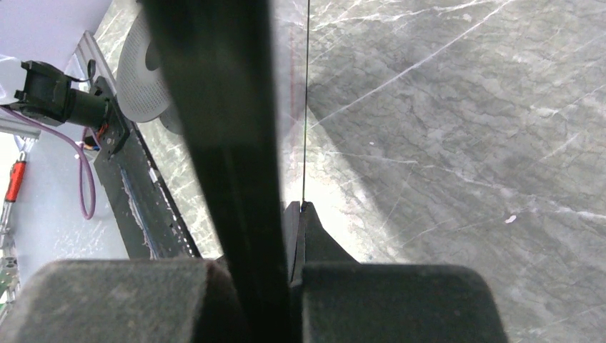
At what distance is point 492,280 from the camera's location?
0.751ft

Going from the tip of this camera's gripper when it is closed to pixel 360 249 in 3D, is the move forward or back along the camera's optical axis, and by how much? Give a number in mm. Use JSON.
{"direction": "forward", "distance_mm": 138}

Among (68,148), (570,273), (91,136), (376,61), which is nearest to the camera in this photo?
(570,273)

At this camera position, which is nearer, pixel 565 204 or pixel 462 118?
pixel 565 204

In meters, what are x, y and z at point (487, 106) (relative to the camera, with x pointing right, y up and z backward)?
(0.145, 0.051, -0.250)

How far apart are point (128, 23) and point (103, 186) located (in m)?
0.339

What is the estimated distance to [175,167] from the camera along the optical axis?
462 mm

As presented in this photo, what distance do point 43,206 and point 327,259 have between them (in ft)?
2.882

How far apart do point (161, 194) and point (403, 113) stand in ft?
1.211

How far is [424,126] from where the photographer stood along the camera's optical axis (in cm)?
27.5

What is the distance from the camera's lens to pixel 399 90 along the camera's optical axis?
0.961 feet

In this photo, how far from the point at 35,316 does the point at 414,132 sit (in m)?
0.280

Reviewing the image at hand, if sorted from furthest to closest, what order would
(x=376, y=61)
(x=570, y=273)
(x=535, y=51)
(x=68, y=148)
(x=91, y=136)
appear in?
(x=68, y=148)
(x=91, y=136)
(x=376, y=61)
(x=535, y=51)
(x=570, y=273)

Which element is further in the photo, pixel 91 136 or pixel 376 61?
pixel 91 136

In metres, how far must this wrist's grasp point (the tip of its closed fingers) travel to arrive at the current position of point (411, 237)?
0.154

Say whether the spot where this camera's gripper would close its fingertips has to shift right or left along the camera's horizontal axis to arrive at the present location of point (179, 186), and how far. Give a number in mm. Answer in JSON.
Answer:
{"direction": "left", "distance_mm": 182}

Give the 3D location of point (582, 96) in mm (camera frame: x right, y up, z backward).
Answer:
(195, 52, -219)

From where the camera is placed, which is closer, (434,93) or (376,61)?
(434,93)

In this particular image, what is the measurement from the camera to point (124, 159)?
54.0 cm

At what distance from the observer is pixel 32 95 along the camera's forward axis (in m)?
0.473

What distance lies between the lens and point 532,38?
9.48 inches

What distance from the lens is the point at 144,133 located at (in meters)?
0.525

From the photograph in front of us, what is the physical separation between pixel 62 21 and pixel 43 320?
926 mm

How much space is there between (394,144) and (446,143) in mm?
44

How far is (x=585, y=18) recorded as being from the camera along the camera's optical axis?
0.738ft

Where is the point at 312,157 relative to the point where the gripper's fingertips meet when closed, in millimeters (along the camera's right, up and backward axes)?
(10, 32, -184)

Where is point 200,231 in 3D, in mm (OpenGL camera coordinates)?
(-143, -82, -409)
